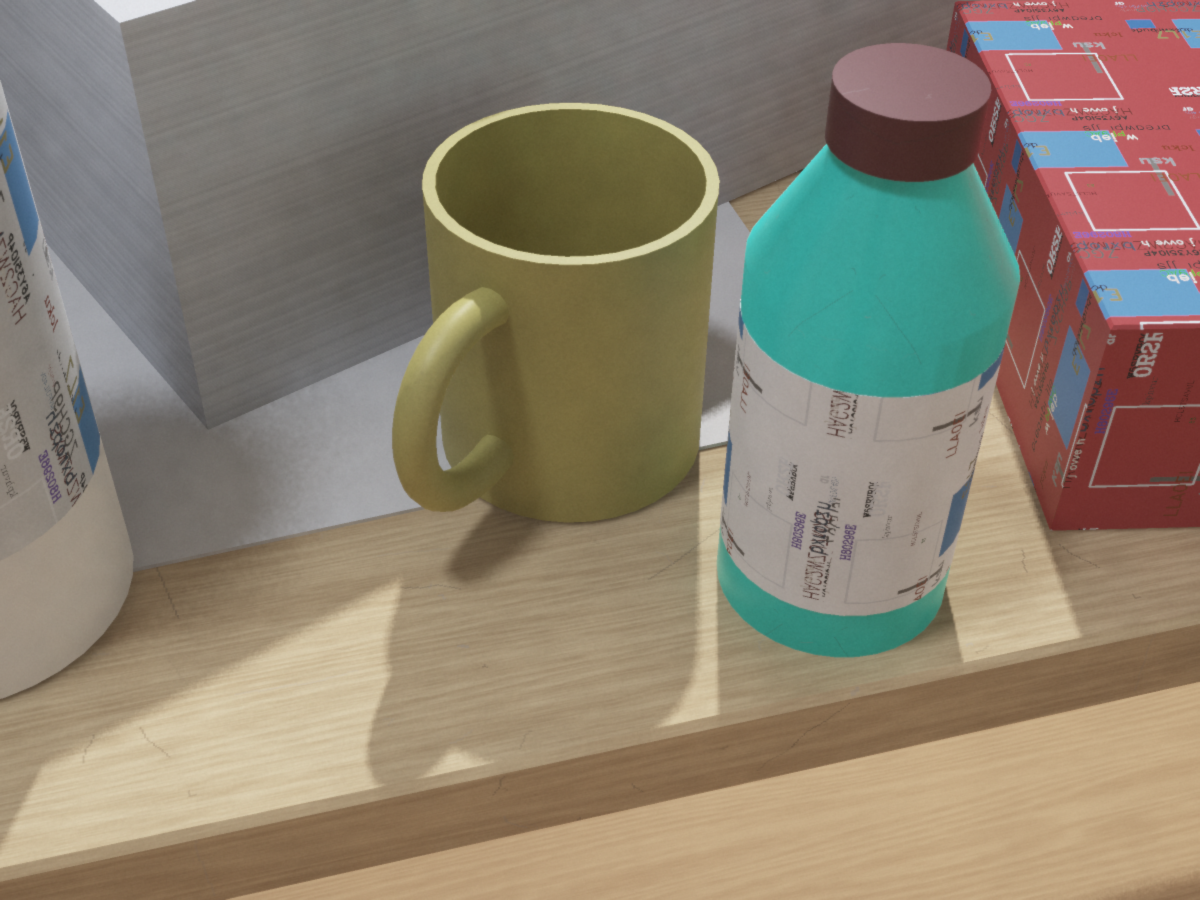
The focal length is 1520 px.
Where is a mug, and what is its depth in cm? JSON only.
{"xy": [559, 331], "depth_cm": 34.9}
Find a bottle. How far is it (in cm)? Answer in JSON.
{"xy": [866, 362], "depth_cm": 30.0}
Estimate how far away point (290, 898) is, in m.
1.105
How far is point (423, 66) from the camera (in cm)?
39.3
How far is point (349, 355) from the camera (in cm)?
43.3
